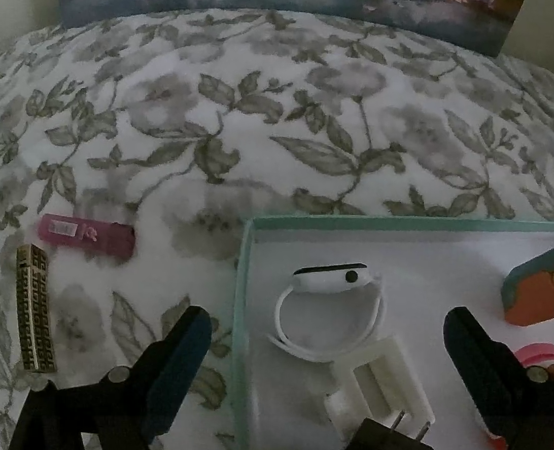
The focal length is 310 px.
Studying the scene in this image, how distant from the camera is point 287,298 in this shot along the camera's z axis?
168 mm

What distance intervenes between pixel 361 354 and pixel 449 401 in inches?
2.96

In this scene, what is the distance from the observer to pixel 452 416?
13.9 centimetres

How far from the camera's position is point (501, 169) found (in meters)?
0.216

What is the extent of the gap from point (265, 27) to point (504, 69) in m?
0.306

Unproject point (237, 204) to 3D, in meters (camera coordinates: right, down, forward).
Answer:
(-0.025, -0.012, 0.193)

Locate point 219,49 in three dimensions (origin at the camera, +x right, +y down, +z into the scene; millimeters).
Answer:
(-59, -162, 257)

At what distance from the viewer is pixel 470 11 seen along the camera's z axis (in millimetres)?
251

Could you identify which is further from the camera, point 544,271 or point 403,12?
point 403,12

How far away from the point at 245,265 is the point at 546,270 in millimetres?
172

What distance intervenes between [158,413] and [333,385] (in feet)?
0.348

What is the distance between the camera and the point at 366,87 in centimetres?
24.1

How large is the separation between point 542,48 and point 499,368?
540 mm

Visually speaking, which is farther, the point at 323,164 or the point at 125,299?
the point at 323,164

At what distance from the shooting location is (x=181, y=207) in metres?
0.191

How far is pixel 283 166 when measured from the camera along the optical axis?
0.205m

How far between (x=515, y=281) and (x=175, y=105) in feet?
0.911

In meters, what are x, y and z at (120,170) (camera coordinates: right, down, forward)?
(-0.112, -0.038, 0.201)

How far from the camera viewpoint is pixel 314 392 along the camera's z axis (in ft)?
0.485

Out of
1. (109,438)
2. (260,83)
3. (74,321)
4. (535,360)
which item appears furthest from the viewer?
(260,83)

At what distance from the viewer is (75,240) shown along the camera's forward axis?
0.171m

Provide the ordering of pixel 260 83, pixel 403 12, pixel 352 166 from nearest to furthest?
pixel 352 166
pixel 260 83
pixel 403 12

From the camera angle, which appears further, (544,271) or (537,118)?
(537,118)
